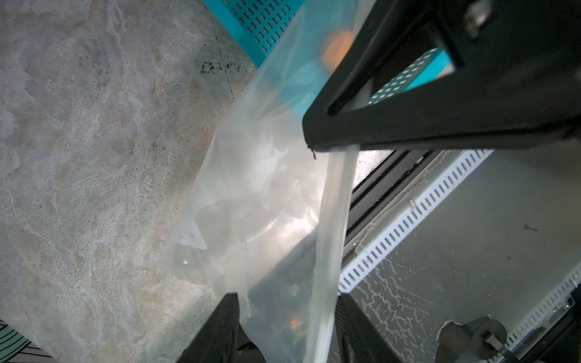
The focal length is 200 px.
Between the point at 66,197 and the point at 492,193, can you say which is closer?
the point at 66,197

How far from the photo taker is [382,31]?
0.244ft

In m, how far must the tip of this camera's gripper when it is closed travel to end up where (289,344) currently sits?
0.33

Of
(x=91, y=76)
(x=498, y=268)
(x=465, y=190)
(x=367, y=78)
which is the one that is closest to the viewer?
(x=367, y=78)

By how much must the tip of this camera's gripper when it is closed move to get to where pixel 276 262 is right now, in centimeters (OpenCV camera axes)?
(-1.8, 7.5, 25.8)

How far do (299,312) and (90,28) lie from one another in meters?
0.50

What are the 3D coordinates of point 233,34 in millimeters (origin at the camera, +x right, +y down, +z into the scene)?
(-55, -146, 209)

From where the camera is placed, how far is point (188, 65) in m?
0.29

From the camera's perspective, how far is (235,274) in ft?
1.13

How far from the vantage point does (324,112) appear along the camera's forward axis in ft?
0.30

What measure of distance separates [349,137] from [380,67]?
0.03 m

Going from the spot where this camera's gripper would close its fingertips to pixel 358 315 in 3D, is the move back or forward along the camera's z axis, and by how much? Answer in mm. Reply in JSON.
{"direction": "back", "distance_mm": 17}

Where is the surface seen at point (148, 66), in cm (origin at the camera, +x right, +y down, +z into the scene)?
(-19.6, -15.9, 28.8)

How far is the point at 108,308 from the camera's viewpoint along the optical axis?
1.062 ft

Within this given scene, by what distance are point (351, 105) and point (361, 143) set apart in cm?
2.0

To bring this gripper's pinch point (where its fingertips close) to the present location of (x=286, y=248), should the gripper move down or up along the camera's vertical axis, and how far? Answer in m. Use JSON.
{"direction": "down", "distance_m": 0.052}

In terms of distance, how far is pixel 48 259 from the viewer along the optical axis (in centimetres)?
30.2

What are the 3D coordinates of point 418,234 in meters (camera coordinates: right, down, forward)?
(0.247, 0.086, 0.381)

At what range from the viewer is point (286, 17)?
30.3cm

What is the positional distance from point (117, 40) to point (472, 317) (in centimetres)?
77.7

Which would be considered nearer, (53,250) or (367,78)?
(367,78)

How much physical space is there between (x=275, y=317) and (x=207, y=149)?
28.4 centimetres

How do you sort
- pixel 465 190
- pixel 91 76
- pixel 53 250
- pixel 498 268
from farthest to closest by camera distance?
pixel 498 268, pixel 465 190, pixel 53 250, pixel 91 76

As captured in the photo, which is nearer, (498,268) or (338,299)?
(338,299)

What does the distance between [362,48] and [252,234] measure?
30.3cm

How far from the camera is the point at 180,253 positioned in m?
0.33

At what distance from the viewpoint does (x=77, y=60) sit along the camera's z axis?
0.28 m
